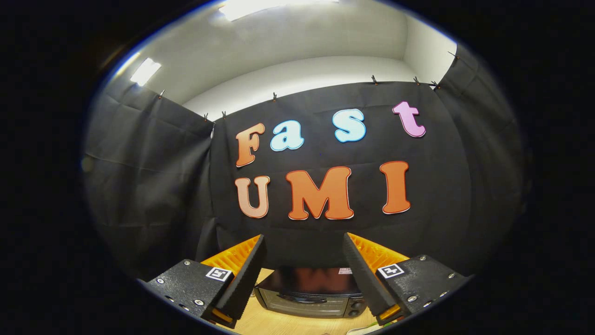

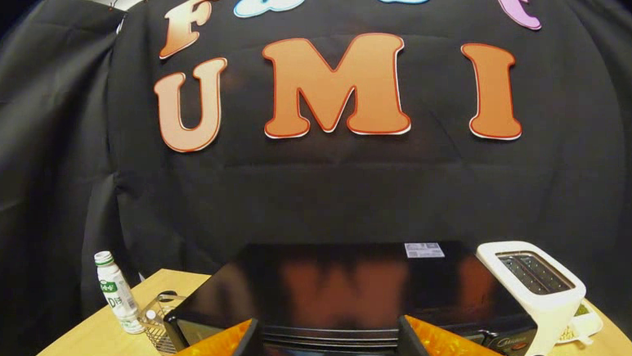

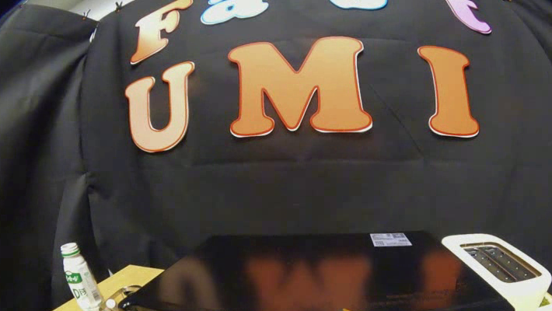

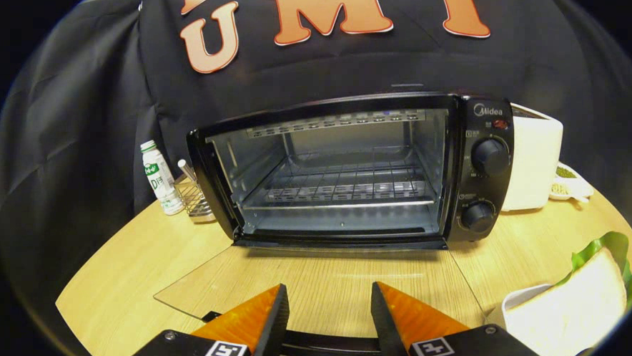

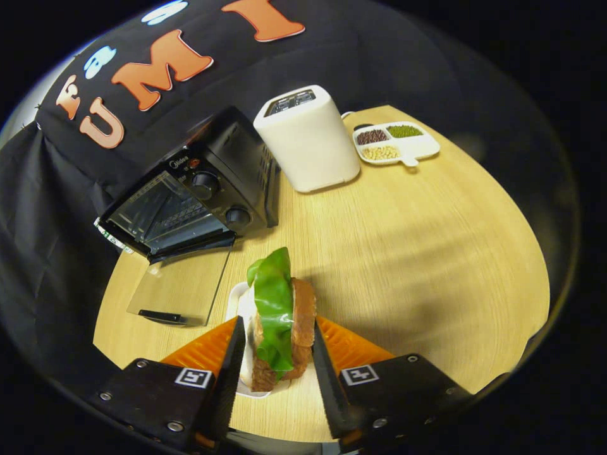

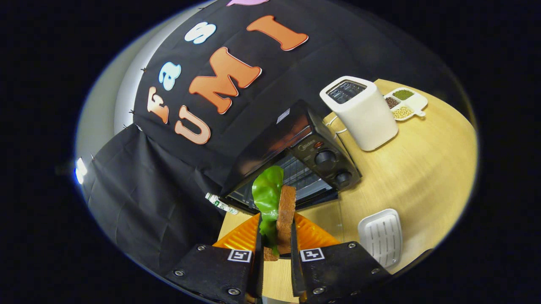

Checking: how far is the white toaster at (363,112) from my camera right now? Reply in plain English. The white toaster at (363,112) is at a depth of 21.4 cm.
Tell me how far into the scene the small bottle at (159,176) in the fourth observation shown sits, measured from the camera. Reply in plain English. The depth at the small bottle at (159,176) in the fourth observation shown is 41.5 cm.
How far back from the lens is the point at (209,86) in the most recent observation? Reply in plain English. From where the picture was taken, the point at (209,86) in the most recent observation is about 56.0 cm away.
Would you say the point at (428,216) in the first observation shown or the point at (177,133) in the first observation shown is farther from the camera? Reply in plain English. From the camera's viewpoint, the farther of the point at (428,216) in the first observation shown and the point at (177,133) in the first observation shown is the point at (177,133) in the first observation shown.
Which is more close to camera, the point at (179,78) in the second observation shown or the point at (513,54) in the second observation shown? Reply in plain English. Of the point at (179,78) in the second observation shown and the point at (513,54) in the second observation shown, the lower depth value goes to the point at (513,54) in the second observation shown.
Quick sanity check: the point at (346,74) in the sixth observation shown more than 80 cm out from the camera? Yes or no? no
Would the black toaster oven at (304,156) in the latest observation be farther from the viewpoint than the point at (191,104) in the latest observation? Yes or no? no
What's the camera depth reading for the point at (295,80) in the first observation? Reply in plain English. The range from the camera to the point at (295,80) in the first observation is 140.7 cm.
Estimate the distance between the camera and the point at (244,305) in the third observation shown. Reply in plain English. The point at (244,305) in the third observation shown is at a depth of 15.2 cm.
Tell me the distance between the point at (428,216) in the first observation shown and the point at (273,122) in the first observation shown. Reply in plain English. From the point at (428,216) in the first observation shown to the point at (273,122) in the first observation shown it is 114.5 cm.
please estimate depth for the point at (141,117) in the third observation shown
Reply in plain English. Seen from the camera, the point at (141,117) in the third observation shown lies at a depth of 71.5 cm.
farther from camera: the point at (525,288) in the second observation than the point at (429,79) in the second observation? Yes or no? no
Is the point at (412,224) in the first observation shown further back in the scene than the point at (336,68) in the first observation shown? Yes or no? no
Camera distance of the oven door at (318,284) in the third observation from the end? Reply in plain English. Relative to the camera, the oven door at (318,284) in the third observation from the end sits at a depth of 22.9 cm.
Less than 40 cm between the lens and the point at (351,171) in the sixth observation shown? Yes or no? yes
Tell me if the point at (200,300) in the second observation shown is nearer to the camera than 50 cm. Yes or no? yes
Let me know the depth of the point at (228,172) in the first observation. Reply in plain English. The point at (228,172) in the first observation has a depth from the camera of 98.9 cm.
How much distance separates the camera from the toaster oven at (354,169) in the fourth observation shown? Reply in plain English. The camera is separated from the toaster oven at (354,169) in the fourth observation shown by 39.5 cm.
